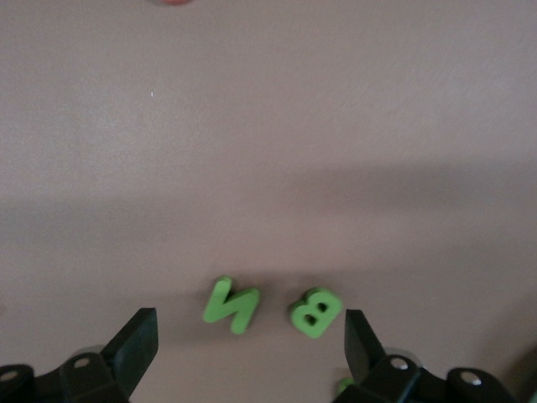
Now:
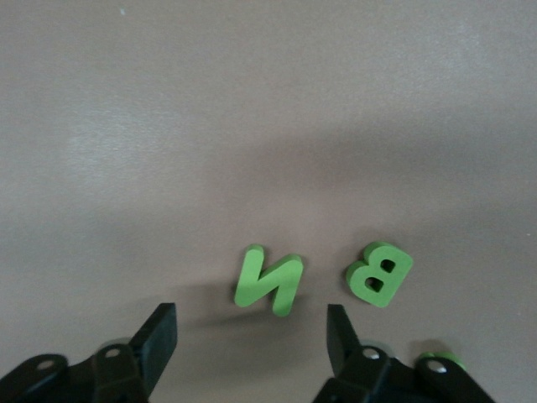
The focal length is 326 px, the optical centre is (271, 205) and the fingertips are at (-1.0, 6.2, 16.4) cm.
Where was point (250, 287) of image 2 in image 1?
[216, 308]
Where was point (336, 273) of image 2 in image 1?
[283, 307]
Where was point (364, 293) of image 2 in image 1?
[301, 326]
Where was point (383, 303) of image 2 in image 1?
[314, 335]
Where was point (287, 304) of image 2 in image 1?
[242, 326]
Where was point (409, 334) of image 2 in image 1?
[334, 362]
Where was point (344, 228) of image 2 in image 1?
[294, 274]
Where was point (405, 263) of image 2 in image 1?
[336, 307]
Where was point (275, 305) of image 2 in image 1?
[233, 325]
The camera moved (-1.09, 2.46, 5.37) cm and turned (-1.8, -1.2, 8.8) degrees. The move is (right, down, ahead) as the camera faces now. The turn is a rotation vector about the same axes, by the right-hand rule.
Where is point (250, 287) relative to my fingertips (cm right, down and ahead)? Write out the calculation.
Match in image 1: (216, 308)
Lens distortion: small
With the camera's turn undone = (216, 308) rotated by (1.8, 1.2, -8.8) degrees = (239, 303)
Disparity in y = 303 - 287 = 16 px
Pixels from centre = 303 - 205 = 98 px
Depth = (focal length * move down - pixels from centre * move ahead) / disparity = (326 * 2.46 - 98 * 5.37) / 16 = (801.96 - 526.26) / 16 = 275.7 / 16 = 17.2 cm
Right of the camera = (x - centre x) * depth / focal length = (250 - 271) * 17.2 / 326 = -1.1 cm
Down from the camera = (y - centre y) * depth / focal length = (287 - 205) * 17.2 / 326 = 4.3 cm
From the fingertips = (right, down, depth) - fingertips = (-1.1, 4.3, 17.2) - (-1.0, 6.2, 16.4) = (-0.1, -1.9, 0.8) cm
Between the fingers? no
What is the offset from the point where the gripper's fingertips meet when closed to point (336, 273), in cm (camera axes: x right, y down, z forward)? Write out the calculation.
Match in image 1: (283, 307)
Lens distortion: small
With the camera's turn undone = (283, 307) rotated by (1.8, 1.2, -8.8) degrees = (304, 293)
Disparity in x = 304 - 336 = -32 px
Pixels from centre = 304 - 271 = 33 px
Depth = (focal length * move right - pixels from centre * move ahead) / disparity = (326 * (-1.09) - 33 * 5.37) / (-32) = (-355.34 - 177.21) / (-32) = -532.55 / (-32) = 16.6 cm
Right of the camera = (x - centre x) * depth / focal length = (336 - 271) * 16.6 / 326 = 3.3 cm
Down from the camera = (y - centre y) * depth / focal length = (273 - 205) * 16.6 / 326 = 3.5 cm
From the fingertips = (right, down, depth) - fingertips = (3.3, 3.5, 16.6) - (-1.0, 6.2, 16.4) = (4.3, -2.7, 0.2) cm
Between the fingers? no
